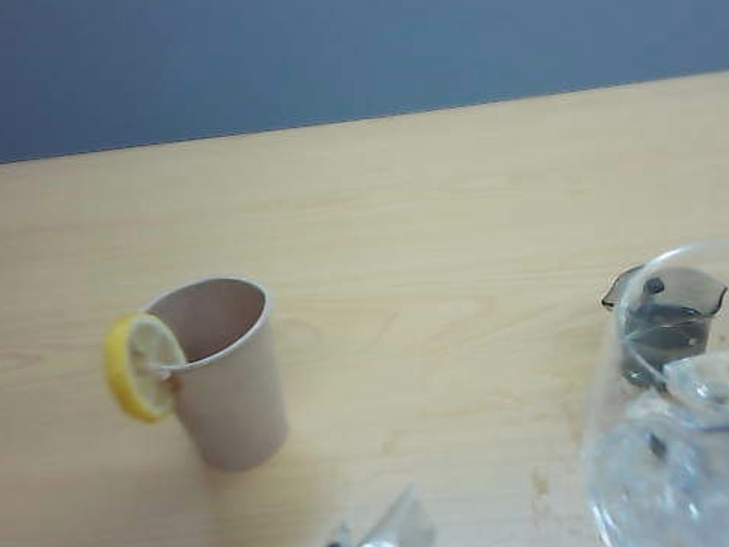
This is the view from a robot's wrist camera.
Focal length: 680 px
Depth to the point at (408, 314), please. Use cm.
Depth: 49.5 centimetres.

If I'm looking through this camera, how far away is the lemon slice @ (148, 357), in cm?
Approximately 34.0 centimetres.

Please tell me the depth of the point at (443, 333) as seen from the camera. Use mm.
I'd say 471 millimetres.

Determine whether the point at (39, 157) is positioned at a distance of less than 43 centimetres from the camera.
no

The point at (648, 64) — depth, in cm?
About 75.2 centimetres from the camera.

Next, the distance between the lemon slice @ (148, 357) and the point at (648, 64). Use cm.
It's about 64.9 centimetres.

